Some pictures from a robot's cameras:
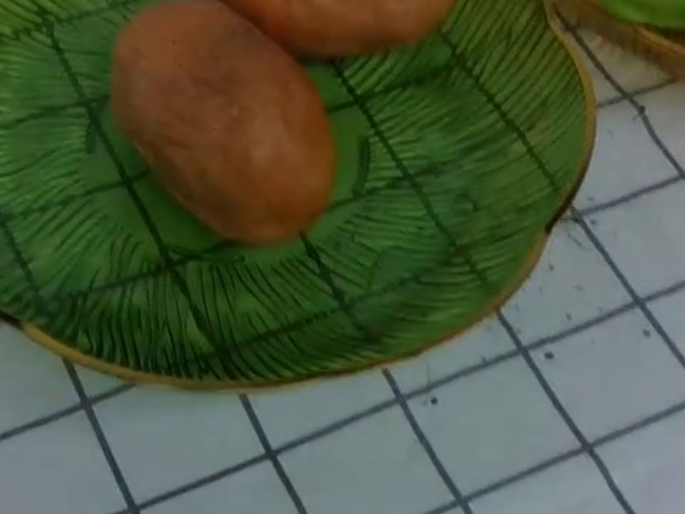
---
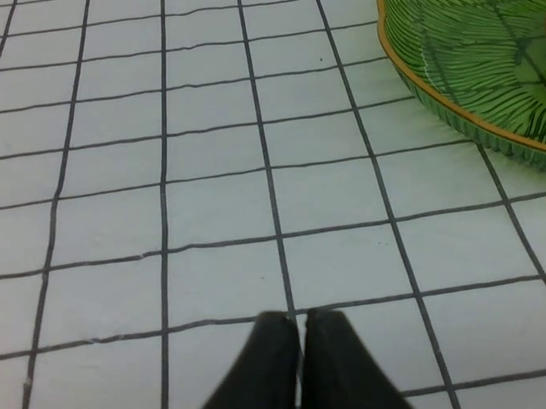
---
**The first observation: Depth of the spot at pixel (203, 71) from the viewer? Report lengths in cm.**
41.1cm

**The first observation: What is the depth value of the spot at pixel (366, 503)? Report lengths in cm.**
40.7cm

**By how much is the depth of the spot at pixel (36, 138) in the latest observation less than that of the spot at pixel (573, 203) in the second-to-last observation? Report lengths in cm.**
8.6cm

